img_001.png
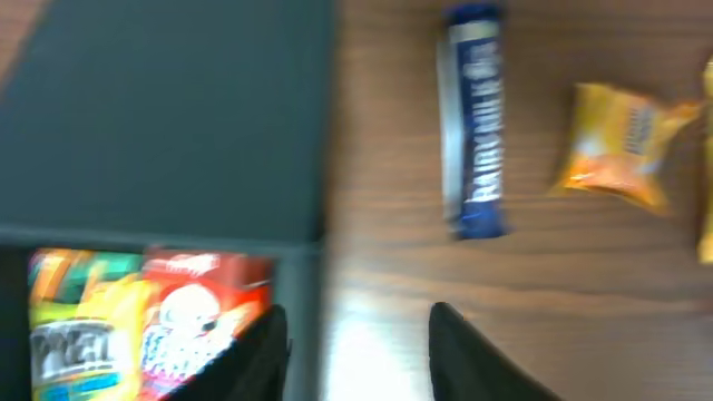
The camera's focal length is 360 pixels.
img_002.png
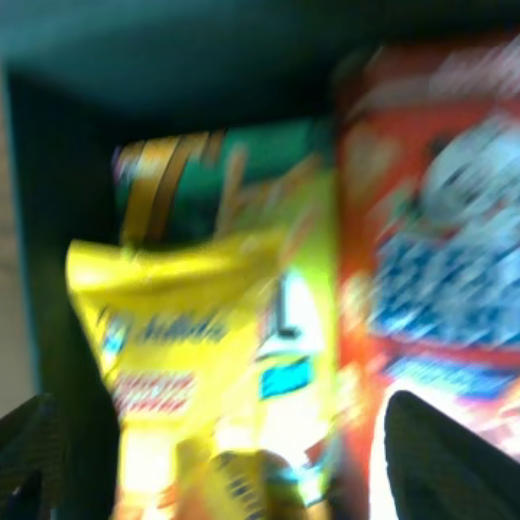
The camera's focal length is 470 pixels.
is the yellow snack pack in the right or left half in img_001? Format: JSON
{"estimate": "right"}
